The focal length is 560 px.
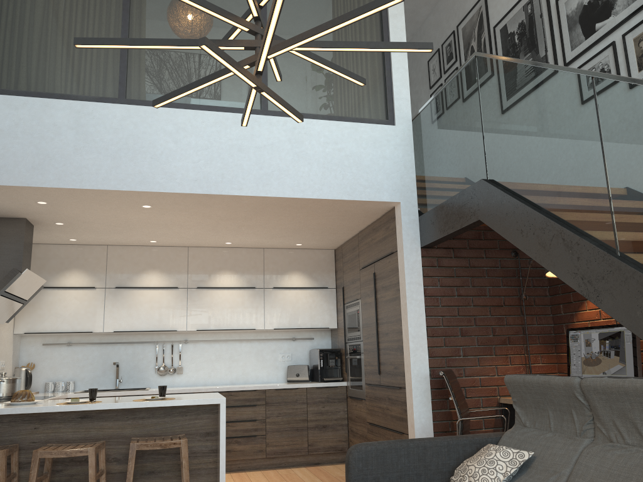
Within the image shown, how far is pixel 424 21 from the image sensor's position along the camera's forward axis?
7.61m

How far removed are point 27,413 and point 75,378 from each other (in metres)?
2.18

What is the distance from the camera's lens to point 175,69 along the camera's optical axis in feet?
15.0

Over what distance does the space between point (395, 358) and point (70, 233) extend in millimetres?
3386

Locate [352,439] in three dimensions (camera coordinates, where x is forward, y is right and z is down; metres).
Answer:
(5.91, 0.33, 2.11)

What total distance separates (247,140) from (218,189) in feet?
1.58

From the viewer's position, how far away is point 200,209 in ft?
15.7

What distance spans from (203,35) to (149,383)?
12.3 feet

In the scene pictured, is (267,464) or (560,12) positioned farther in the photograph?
(267,464)

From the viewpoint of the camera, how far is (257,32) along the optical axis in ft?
6.15

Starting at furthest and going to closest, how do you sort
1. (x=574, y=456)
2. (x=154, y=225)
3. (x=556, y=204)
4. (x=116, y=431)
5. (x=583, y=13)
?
(x=154, y=225)
(x=583, y=13)
(x=116, y=431)
(x=556, y=204)
(x=574, y=456)

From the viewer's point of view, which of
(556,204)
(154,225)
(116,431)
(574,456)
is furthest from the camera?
(154,225)

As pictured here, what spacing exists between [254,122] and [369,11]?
307 cm

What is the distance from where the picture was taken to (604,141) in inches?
109

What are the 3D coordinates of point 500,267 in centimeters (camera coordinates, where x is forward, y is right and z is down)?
(488, 157, 23)

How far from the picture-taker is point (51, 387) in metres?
5.87

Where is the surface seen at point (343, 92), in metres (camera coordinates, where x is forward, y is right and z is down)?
(4.91, 0.20, -1.31)

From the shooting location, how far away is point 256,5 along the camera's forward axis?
1.82m

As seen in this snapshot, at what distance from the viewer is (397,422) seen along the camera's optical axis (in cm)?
473

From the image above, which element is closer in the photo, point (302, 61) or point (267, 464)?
point (302, 61)

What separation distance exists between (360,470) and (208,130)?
9.30ft

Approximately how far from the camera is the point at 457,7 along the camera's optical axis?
264 inches
